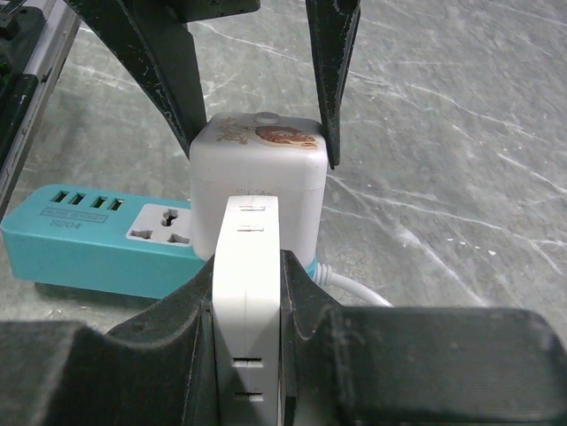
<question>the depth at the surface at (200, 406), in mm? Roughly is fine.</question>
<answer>74 mm</answer>
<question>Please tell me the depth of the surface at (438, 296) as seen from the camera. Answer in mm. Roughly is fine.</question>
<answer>245 mm</answer>
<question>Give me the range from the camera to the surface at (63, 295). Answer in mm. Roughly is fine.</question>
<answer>212 mm</answer>
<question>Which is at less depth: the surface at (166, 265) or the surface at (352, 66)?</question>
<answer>the surface at (166, 265)</answer>
